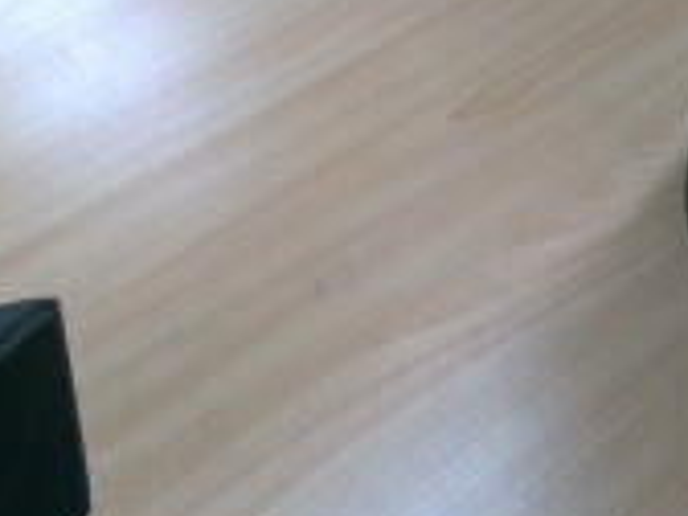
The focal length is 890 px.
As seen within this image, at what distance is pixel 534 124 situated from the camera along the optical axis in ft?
1.03

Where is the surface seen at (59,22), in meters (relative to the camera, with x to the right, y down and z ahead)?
(-0.105, -0.088, 0.363)

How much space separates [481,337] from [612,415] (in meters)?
0.04

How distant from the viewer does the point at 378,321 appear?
266 millimetres

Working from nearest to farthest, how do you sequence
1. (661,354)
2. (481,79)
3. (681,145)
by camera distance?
(661,354) → (681,145) → (481,79)

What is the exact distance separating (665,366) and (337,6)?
0.641 feet

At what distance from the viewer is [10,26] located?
1.191ft

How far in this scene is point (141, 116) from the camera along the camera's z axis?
12.93 inches

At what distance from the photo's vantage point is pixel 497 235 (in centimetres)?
28.3

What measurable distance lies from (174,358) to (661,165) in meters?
0.17

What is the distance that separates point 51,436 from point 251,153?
22.9 centimetres

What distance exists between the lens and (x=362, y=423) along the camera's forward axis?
0.804 ft

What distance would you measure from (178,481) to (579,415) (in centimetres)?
11.1

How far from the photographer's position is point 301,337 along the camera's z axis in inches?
10.43

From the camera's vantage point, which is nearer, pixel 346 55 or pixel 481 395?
pixel 481 395

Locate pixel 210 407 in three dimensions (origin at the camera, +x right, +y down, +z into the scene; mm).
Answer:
(-36, 42, 252)

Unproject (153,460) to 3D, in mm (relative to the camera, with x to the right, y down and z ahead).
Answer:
(-50, 55, 244)

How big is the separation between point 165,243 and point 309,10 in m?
0.12

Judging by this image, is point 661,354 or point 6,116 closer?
point 661,354

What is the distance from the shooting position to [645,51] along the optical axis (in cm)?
33.5

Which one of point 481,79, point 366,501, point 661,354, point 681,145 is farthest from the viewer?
point 481,79

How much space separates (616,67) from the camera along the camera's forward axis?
0.33m

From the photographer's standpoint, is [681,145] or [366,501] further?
[681,145]
